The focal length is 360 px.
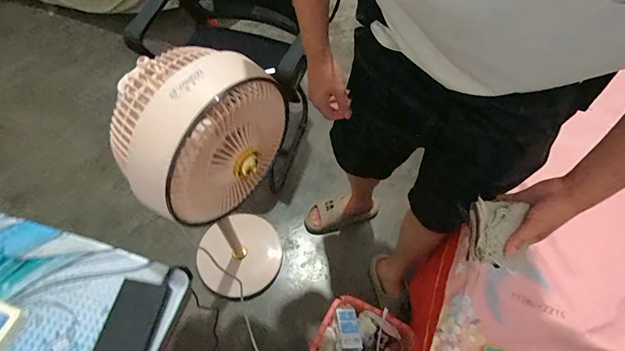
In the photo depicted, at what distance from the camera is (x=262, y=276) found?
1.27m

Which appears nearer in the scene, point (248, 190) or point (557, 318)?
point (248, 190)

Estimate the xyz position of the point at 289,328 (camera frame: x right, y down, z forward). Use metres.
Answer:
(-0.078, 0.507, 1.181)

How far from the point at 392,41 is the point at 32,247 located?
66.8 cm

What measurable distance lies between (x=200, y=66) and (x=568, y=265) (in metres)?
0.88

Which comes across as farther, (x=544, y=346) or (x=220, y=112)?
(x=544, y=346)

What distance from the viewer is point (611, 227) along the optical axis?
2.736ft

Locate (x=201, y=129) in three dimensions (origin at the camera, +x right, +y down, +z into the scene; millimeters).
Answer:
(-139, -57, 445)

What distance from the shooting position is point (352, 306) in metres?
0.99

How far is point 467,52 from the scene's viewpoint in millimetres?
352

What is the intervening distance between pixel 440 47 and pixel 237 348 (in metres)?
1.08

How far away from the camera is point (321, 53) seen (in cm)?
59.1

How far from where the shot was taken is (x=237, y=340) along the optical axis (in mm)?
1143

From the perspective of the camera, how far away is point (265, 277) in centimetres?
127.0

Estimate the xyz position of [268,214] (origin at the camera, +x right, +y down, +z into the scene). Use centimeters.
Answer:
(-17.1, 15.2, 137.6)

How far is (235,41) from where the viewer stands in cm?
151.5

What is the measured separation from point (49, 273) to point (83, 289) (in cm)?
6.6

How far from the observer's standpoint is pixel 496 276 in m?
0.79

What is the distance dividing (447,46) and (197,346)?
109.9 cm

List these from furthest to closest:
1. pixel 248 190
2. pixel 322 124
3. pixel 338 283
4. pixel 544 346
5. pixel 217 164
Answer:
pixel 322 124
pixel 338 283
pixel 544 346
pixel 248 190
pixel 217 164

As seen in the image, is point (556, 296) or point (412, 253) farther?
point (412, 253)

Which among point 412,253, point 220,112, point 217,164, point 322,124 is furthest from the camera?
point 322,124

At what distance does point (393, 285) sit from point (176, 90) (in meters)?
0.99
